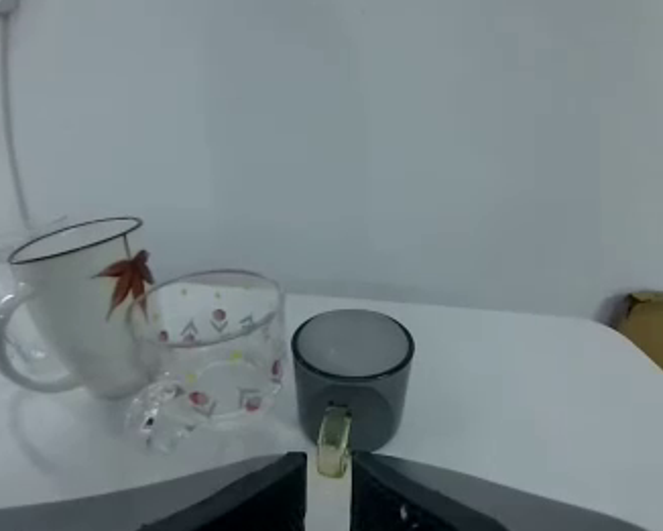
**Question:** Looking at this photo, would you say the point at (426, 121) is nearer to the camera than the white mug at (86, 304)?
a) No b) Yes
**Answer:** a)

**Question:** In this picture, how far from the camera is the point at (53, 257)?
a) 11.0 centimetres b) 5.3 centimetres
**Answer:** a)

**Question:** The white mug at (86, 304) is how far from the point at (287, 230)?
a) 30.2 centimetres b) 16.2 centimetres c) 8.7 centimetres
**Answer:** a)

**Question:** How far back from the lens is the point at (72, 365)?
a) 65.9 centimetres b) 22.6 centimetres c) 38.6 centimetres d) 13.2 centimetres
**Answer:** d)

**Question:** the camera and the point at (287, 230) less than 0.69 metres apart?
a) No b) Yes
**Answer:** b)

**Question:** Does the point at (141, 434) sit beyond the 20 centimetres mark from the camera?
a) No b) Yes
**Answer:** a)

